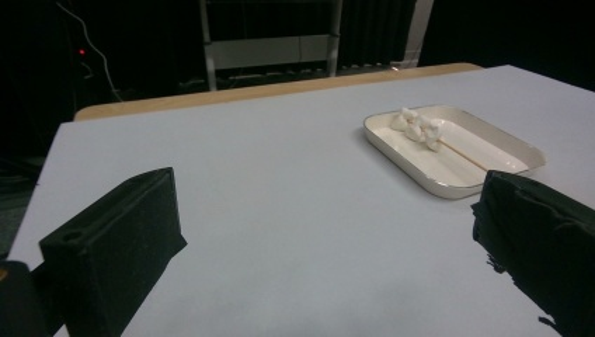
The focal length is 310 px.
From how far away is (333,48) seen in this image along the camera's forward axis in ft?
5.85

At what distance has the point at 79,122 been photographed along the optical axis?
369mm

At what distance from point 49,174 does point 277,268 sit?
0.788 ft

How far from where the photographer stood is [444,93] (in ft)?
1.63

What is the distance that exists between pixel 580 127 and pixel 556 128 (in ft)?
0.12

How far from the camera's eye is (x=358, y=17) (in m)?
2.19

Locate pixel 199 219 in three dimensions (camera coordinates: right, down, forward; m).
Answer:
(-0.079, 0.041, 0.246)

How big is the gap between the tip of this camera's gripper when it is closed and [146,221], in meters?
0.06

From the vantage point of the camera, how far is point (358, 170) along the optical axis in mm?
311

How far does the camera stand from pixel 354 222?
0.820 feet

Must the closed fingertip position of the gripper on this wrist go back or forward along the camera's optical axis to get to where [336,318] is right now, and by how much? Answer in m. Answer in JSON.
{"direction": "forward", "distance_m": 0.071}

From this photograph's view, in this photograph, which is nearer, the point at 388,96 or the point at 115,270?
the point at 115,270

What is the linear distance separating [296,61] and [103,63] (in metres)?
1.04

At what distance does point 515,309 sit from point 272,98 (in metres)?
0.37

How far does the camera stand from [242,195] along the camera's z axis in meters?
0.27

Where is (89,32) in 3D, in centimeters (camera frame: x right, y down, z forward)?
(-105.2, -68.6, 152.3)

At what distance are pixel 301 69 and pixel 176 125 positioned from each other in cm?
199.9

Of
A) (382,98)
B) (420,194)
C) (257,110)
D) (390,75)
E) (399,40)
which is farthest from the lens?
(399,40)

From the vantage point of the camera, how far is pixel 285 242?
231mm

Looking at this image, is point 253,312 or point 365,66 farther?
point 365,66

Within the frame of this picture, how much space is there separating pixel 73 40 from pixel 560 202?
1918 millimetres

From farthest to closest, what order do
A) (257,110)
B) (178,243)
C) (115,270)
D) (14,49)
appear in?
(14,49) > (257,110) > (178,243) > (115,270)

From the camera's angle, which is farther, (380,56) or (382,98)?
(380,56)

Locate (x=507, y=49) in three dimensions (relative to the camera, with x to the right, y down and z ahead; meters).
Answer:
(0.710, -0.404, 1.023)

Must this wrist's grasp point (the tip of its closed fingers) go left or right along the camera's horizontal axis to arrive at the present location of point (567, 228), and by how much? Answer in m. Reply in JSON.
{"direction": "right", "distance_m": 0.044}

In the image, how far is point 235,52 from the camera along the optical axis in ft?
5.57

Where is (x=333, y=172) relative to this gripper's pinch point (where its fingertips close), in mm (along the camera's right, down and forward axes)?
(26, -4, 194)
